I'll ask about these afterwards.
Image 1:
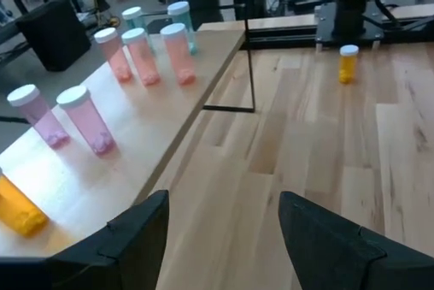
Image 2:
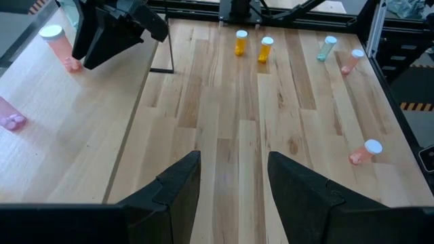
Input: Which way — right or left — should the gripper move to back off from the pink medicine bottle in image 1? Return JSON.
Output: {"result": "right"}
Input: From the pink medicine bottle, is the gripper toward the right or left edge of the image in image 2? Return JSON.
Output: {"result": "right"}
